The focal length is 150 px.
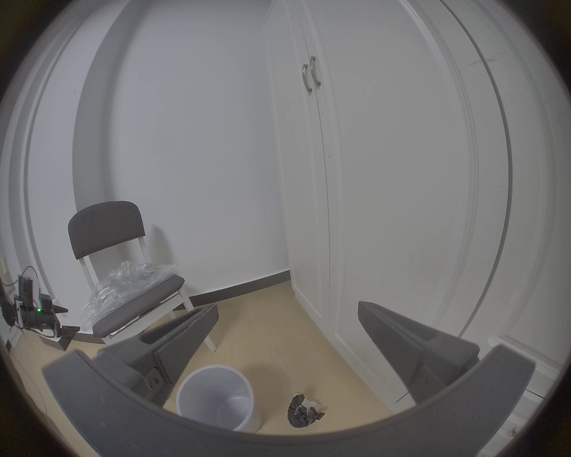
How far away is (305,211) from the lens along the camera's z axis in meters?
0.587

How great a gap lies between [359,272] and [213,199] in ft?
2.760

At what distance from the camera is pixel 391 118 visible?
0.200 metres

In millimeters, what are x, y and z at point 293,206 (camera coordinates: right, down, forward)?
(35, -99, 684)

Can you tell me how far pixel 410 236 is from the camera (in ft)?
0.751

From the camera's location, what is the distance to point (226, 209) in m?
0.897

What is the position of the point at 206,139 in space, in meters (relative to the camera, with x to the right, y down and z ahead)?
(-0.458, -0.521, 0.760)

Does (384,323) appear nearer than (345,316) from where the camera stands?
Yes

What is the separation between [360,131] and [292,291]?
3.345 feet

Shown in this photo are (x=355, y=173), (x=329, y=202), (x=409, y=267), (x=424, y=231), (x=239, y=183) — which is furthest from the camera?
(x=239, y=183)

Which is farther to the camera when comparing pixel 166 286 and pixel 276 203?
pixel 276 203

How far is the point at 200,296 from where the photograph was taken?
937 millimetres

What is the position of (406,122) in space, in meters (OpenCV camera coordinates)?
(0.200, -0.175, 0.178)

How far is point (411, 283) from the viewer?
0.234 meters

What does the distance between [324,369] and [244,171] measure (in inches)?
43.32

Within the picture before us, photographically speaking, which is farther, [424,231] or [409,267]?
[409,267]

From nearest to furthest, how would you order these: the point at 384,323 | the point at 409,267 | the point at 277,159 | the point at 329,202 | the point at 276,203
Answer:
the point at 384,323 < the point at 409,267 < the point at 329,202 < the point at 277,159 < the point at 276,203

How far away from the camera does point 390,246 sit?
272 millimetres

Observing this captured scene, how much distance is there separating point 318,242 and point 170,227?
2.772 feet

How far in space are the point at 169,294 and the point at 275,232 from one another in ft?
2.405

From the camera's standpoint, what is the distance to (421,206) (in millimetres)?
199

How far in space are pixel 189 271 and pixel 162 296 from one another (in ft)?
1.682

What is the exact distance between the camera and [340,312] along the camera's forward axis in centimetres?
48.8
